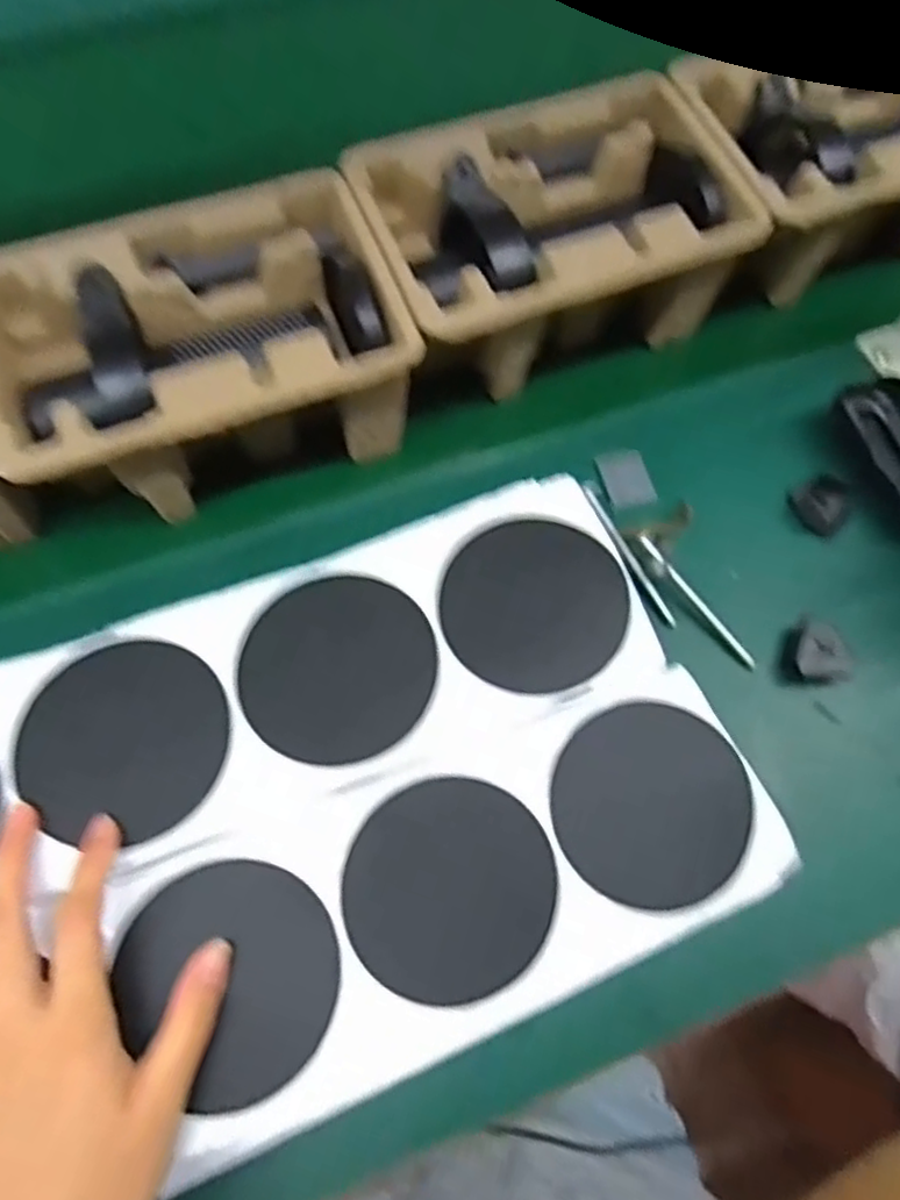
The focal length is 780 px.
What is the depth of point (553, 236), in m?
0.460
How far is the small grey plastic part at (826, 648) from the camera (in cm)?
46.0
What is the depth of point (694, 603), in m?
0.470
